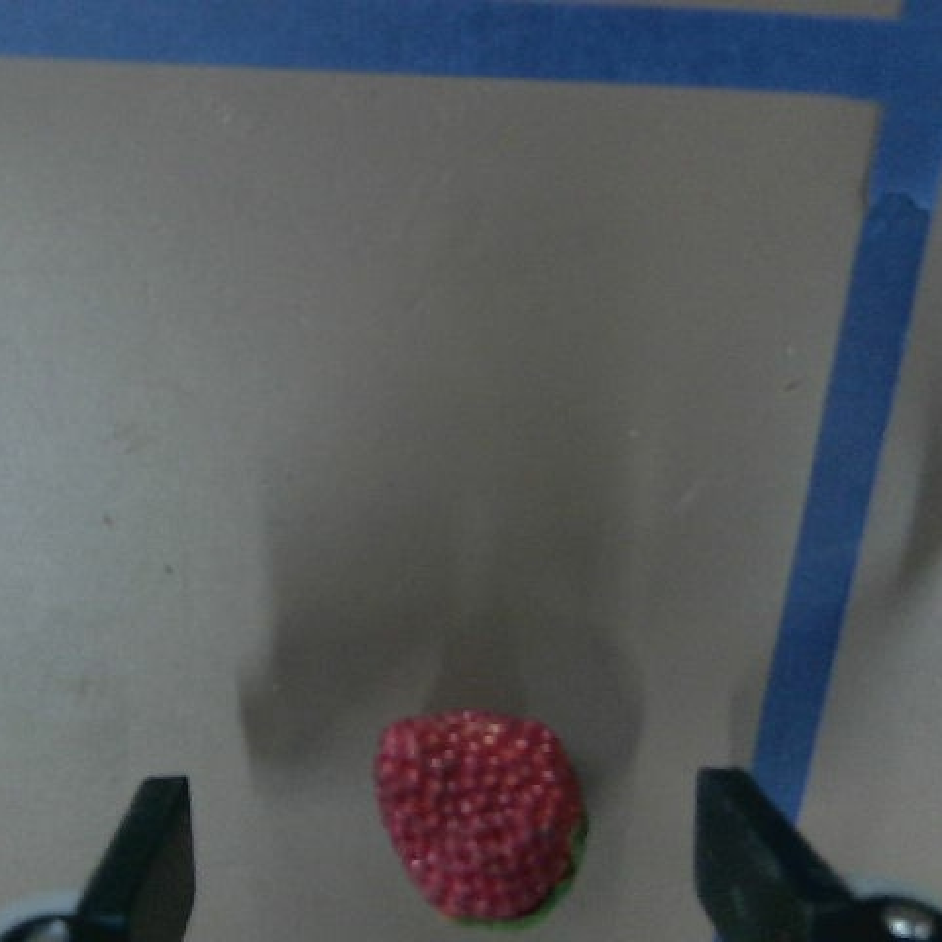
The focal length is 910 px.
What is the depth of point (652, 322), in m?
0.14
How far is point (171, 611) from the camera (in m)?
0.15
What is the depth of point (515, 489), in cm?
14.5
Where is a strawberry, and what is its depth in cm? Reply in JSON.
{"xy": [477, 789], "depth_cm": 13.7}
